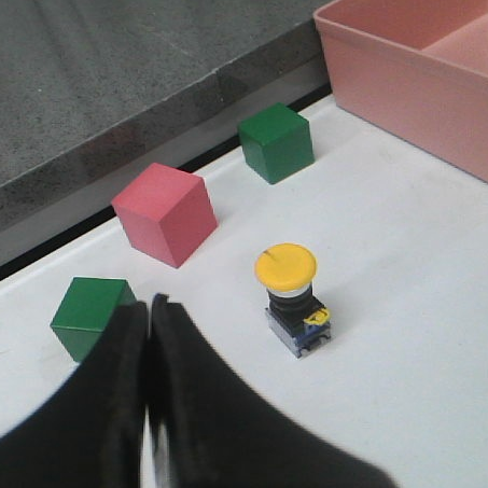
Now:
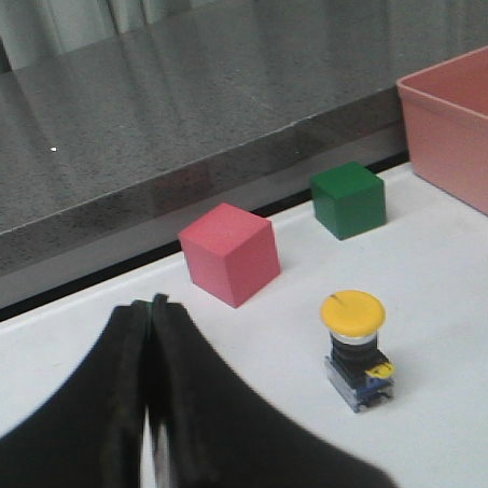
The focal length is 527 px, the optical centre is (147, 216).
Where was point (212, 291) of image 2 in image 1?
[153, 254]
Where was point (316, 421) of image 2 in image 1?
[263, 372]
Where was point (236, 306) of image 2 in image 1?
[177, 266]
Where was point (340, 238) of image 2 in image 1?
[272, 182]
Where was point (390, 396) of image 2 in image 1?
[329, 337]
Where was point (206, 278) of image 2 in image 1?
[144, 242]
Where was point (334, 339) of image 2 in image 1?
[271, 294]
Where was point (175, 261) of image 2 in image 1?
[111, 227]
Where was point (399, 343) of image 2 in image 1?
[334, 282]
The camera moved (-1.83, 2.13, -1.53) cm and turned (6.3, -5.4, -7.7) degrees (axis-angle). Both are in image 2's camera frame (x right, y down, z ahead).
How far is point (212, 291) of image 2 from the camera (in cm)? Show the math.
Same point in image 1: (153, 254)
Lens distortion: small
Corrected for the turn = (153, 254) rotated by (-6.3, 5.4, 7.7) degrees = (194, 317)
Shift in y = 317 - 291 = 26 px
Pixels from centre = 317 - 216 = 101 px
Depth = (focal length · move down - pixels from centre · move ahead) / shift = (527 · 2.13 - 101 · (-1.53)) / 26 = (1122.51 - (-154.53)) / 26 = 1277.04 / 26 = 49.1 cm
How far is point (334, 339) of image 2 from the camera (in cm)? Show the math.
Same point in image 1: (271, 294)
Lens distortion: small
Corrected for the turn = (271, 294) rotated by (-6.3, 5.4, 7.7) degrees = (312, 378)
Shift in y = 378 - 339 = 39 px
Pixels from centre = 378 - 216 = 162 px
Depth = (focal length · move down - pixels from centre · move ahead) / shift = (527 · 2.13 - 162 · (-1.53)) / 39 = (1122.51 - (-247.86)) / 39 = 1370.37 / 39 = 35.1 cm
